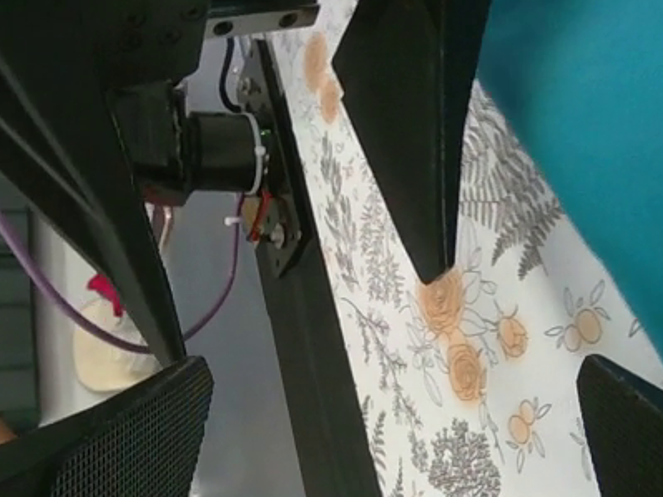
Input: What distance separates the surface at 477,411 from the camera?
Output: 11.4 inches
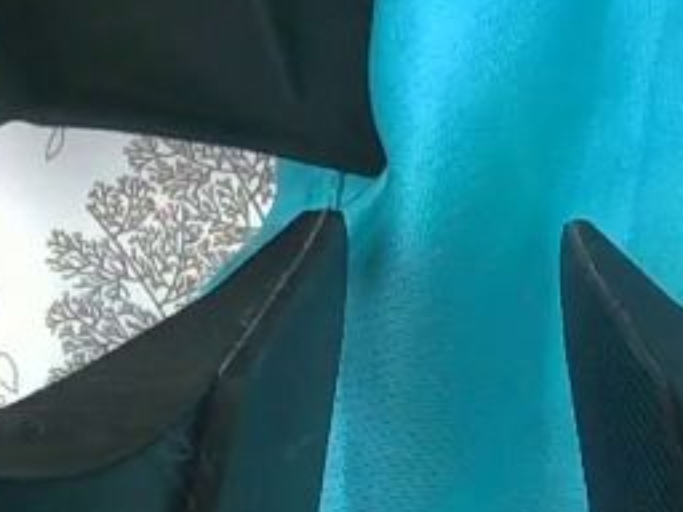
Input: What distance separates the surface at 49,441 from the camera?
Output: 2.9 inches
